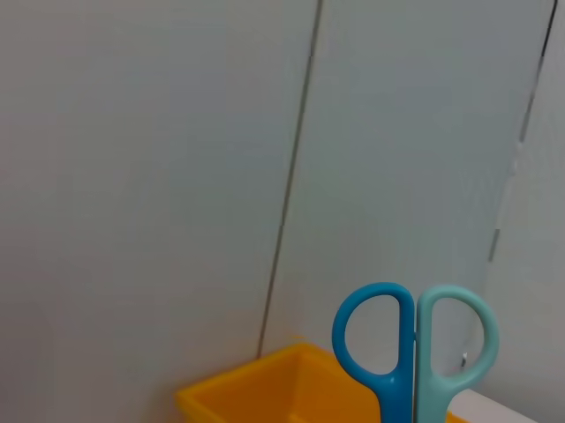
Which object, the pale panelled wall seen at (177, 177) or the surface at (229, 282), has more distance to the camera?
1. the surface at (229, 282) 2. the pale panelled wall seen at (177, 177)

1.

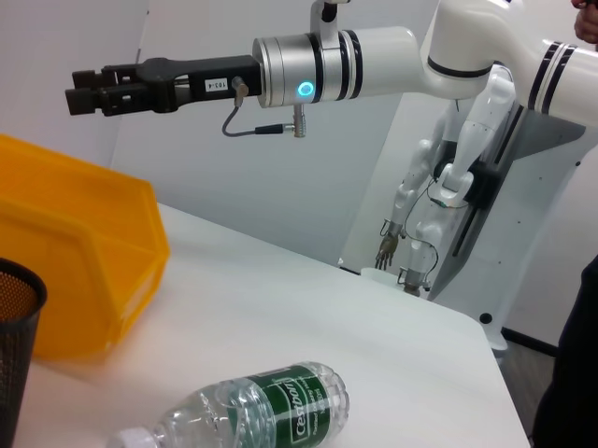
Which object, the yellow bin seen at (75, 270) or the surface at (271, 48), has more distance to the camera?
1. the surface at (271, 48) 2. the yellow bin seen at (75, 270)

1.

